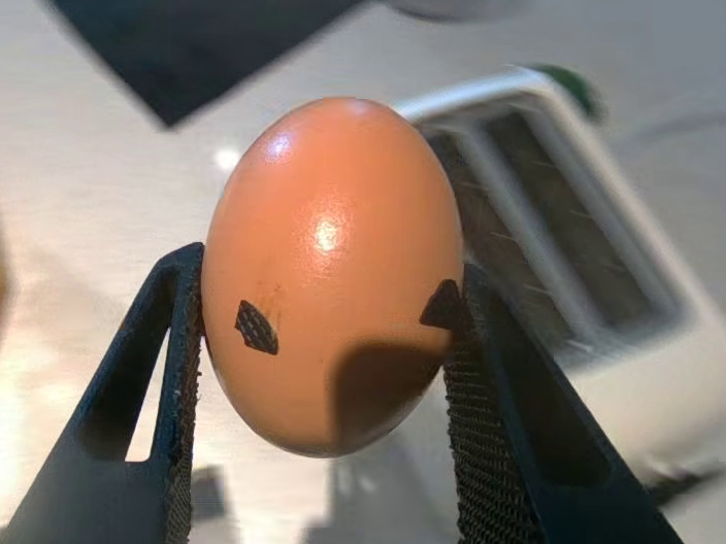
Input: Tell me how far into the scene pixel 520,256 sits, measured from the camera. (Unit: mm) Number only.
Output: 332
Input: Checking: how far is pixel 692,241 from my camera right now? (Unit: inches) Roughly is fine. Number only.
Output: 22
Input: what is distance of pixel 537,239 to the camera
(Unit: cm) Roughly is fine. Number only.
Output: 34
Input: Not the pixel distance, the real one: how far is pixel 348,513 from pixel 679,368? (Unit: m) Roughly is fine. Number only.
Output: 0.21
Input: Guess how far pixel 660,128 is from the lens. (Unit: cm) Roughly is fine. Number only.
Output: 61
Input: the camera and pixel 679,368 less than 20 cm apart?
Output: No.
